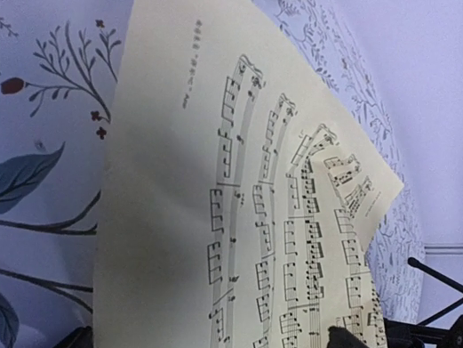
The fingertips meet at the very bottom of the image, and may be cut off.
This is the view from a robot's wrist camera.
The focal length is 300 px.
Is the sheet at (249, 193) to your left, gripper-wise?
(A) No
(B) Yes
(A) No
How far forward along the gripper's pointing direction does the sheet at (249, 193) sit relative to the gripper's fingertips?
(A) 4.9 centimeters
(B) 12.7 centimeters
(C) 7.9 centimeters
(C) 7.9 centimeters
